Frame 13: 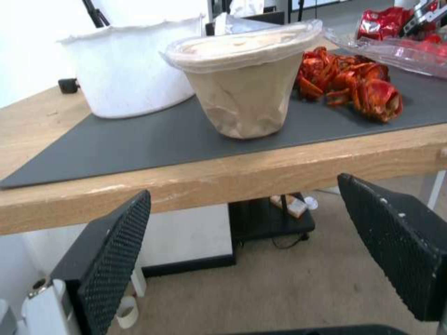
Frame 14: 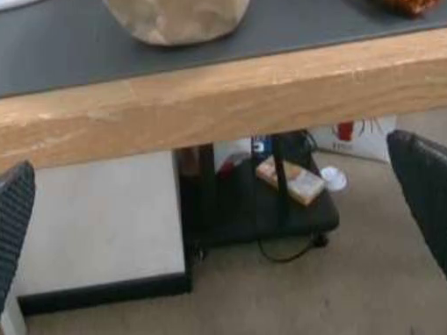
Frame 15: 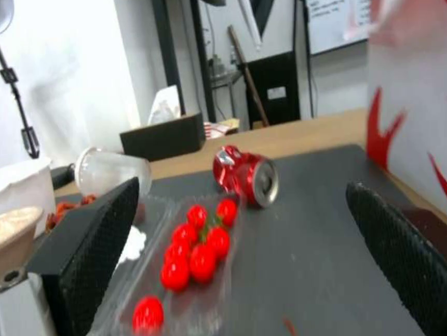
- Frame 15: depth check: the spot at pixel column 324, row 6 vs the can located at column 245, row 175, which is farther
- the spot at pixel column 324, row 6
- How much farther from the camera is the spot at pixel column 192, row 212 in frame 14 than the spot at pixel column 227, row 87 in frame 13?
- 1076 mm
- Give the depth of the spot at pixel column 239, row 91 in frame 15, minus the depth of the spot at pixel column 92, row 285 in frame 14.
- 1483 mm
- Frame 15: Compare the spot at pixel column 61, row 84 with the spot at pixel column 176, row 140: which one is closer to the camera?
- the spot at pixel column 176, row 140
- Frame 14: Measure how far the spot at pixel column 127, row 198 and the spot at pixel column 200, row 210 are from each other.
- around 273 mm
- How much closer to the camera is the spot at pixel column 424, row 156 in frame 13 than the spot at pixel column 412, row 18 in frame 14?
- 55 mm
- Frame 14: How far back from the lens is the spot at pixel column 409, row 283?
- around 1130 mm
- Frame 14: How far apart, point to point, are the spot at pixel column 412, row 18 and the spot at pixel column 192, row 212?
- around 1044 mm
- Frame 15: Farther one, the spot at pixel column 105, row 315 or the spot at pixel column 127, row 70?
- the spot at pixel column 127, row 70
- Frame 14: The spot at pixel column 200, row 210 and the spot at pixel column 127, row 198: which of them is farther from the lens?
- the spot at pixel column 200, row 210
